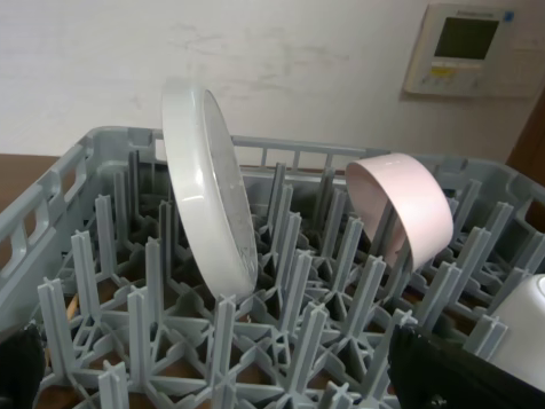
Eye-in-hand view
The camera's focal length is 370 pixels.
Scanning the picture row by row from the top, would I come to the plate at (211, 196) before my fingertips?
yes
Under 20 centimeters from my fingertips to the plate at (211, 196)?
yes
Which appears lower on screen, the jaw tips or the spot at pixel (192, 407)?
the spot at pixel (192, 407)
